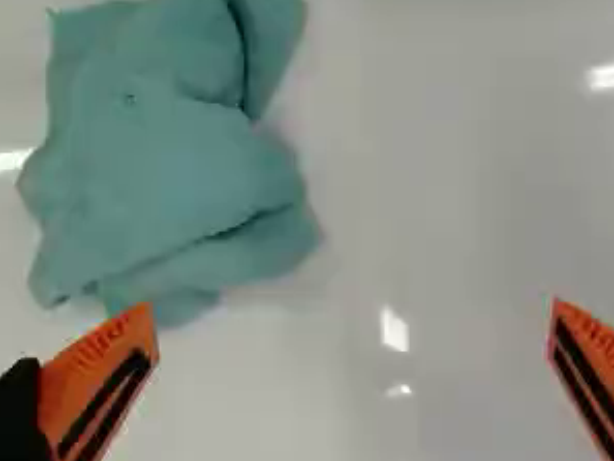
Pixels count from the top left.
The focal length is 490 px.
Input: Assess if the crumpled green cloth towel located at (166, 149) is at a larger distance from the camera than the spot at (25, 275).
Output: no
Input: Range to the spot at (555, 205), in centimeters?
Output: 28.3 centimeters
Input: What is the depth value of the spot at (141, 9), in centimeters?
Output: 31.9 centimeters
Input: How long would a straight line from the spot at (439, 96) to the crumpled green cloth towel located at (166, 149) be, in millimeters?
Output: 174 millimeters
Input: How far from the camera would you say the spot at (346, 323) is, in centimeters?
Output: 30.9 centimeters
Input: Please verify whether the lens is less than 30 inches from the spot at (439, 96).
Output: yes
